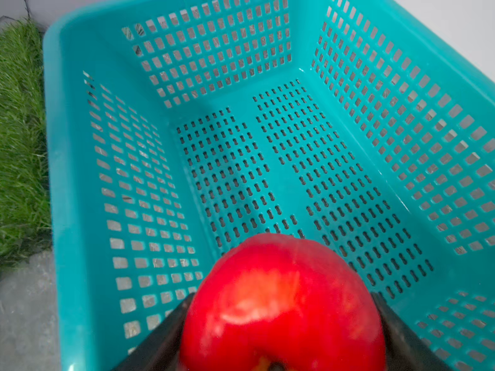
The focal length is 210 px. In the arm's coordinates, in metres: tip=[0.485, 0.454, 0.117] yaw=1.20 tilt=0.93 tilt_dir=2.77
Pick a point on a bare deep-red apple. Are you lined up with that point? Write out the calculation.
Bare deep-red apple: pixel (284, 310)
Where the gripper would land if lowered straight down: (281, 306)
Error right in the image ≈ 0.001 m
Error up in the image ≈ -0.001 m
Image right, in the arm's axes = (cos(yaw), sin(yaw)) = (cos(1.20), sin(1.20)) = (0.362, 0.932)
Image up, in the arm's axes = (-sin(yaw), cos(yaw)) = (-0.932, 0.362)
Move = error right × image right + error up × image up = 0.001 × (0.362, 0.932) + (-0.001) × (-0.932, 0.362) = (0.001, 0.001) m
Target = tip + move = (0.485, 0.454) + (0.001, 0.001) = (0.486, 0.455) m
Length of the move = √(0.001² + 0.001²) = 0.001 m
Lined up (within 0.02 m)? 0.001 < 0.02, so yes
